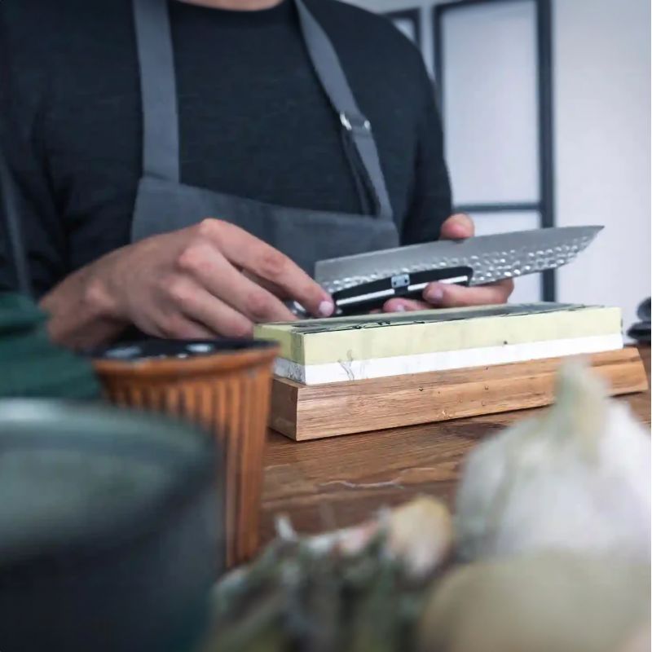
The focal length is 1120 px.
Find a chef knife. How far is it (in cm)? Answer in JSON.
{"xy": [447, 263], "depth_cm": 80.1}
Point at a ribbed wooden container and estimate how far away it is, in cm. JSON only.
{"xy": [216, 410], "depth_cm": 42.1}
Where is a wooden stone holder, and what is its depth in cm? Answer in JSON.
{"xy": [436, 396], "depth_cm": 62.0}
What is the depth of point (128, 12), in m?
0.90
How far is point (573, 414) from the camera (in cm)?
41.8
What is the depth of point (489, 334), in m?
0.64
